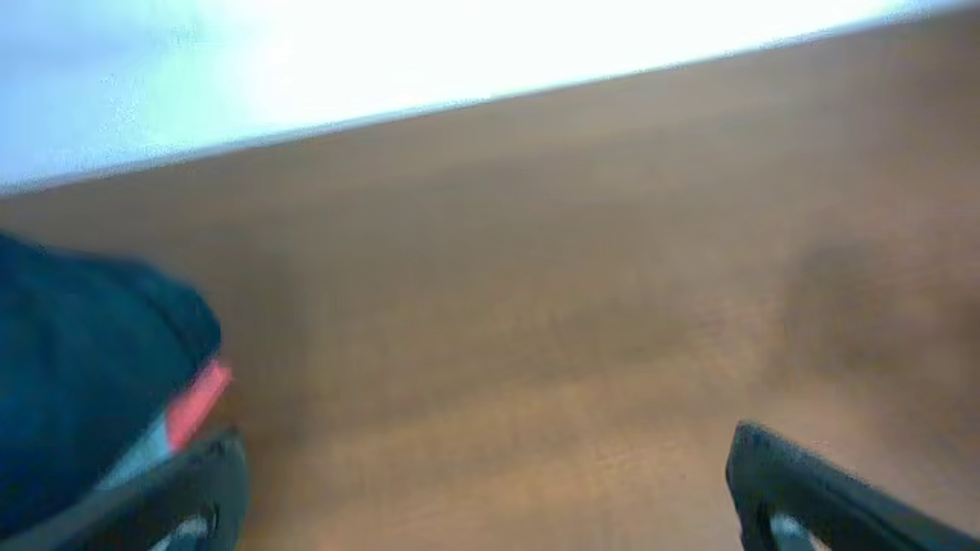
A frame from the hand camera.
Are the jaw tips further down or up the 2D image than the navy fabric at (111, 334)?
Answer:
down
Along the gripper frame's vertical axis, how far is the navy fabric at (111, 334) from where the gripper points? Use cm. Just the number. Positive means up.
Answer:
-7.1
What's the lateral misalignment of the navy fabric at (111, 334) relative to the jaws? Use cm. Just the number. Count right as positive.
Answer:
-20.3
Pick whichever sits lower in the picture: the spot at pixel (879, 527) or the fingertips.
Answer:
the spot at pixel (879, 527)
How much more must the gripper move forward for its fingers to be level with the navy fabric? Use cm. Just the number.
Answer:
15.1
